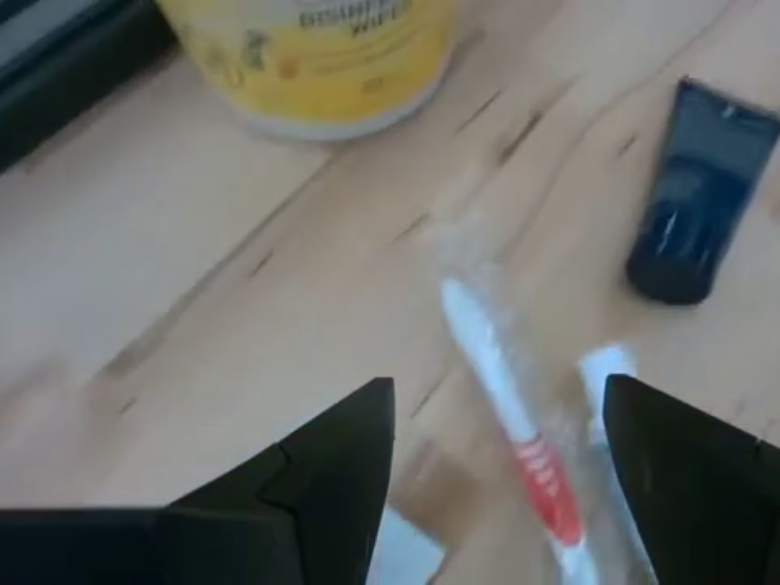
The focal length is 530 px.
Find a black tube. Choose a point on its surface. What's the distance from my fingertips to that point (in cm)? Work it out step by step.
Where the fingertips would meet: at (507, 389), depth ≈ 11.0 cm
Black tube: at (701, 236), depth ≈ 17.2 cm
Ahead = object depth - fingertip depth = 17.2 - 11.0 = 6.2 cm
Right of the fingertips ≈ 7.0 cm
Down from the fingertips ≈ -3.9 cm
Distance = sqrt(ahead^2 + right^2 + down^2) = sqrt(6.2^2 + 7.0^2 + (-3.9)^2) = 10.1 cm
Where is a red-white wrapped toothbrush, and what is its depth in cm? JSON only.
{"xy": [494, 398], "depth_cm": 17.8}
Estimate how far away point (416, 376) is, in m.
0.18
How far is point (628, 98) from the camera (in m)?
0.23
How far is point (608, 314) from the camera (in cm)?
19.1
